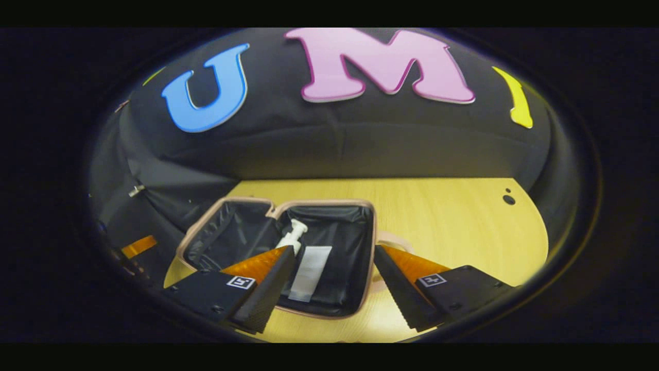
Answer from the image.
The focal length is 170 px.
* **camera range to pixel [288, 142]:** 0.386 meters
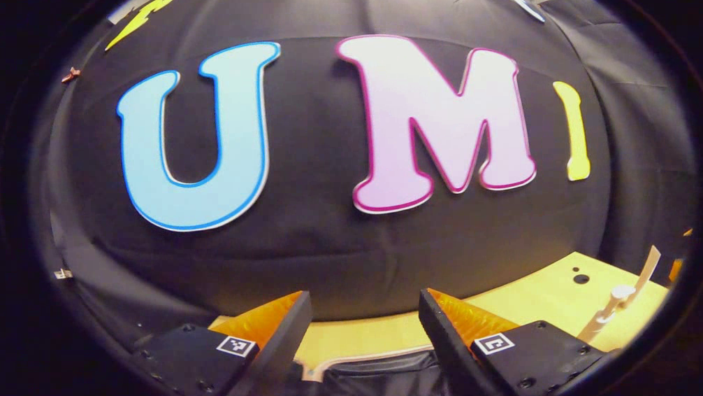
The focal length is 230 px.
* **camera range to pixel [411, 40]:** 0.263 meters
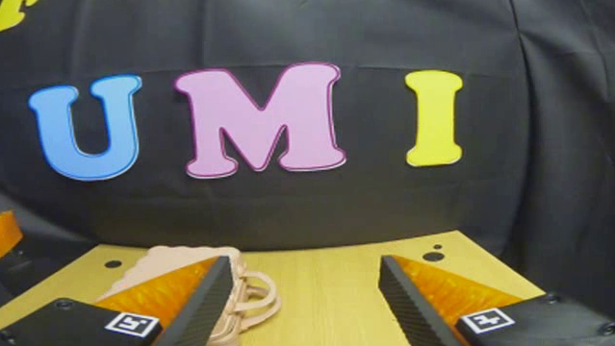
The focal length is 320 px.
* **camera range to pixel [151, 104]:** 0.648 meters
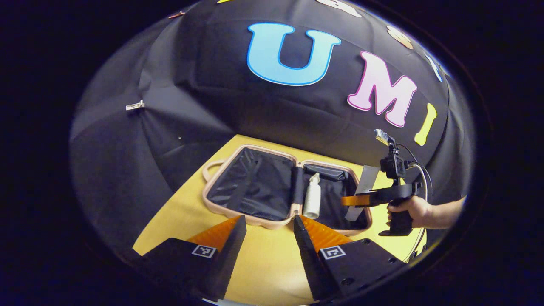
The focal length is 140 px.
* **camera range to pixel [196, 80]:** 0.439 meters
